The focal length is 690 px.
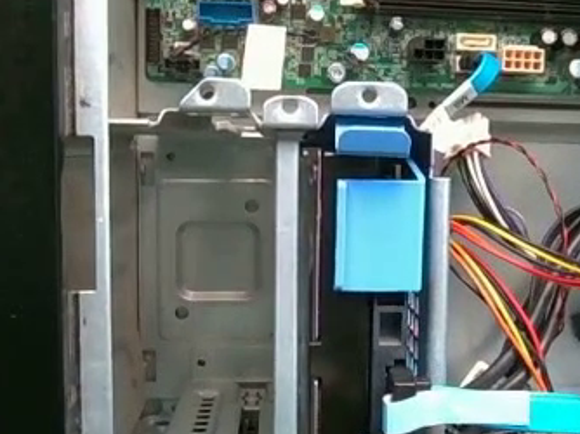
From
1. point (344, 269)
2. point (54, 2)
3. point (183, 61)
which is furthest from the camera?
point (183, 61)

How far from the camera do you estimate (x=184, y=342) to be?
318 millimetres

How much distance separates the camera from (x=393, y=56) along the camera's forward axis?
0.290 meters

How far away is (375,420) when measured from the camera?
166mm

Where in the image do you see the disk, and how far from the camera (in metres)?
(379, 231), 0.158 metres

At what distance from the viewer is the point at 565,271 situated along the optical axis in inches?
9.75

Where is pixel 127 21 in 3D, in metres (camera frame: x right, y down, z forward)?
(-0.062, -0.076, 0.273)

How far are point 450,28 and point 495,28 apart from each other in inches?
0.79

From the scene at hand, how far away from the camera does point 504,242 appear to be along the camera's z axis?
0.263 metres

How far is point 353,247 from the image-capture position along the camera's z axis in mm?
159

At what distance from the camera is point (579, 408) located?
6.24 inches

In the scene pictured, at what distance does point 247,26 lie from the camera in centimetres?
28.7

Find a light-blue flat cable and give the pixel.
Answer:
(509, 417)

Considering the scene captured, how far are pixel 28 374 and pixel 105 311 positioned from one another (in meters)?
0.019

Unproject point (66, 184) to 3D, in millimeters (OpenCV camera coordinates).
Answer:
(-45, -7, 145)

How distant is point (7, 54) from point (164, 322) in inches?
7.72

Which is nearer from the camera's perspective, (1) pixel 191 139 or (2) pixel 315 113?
(2) pixel 315 113

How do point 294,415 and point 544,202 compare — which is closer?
point 294,415

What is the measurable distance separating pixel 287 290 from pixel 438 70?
0.164 meters
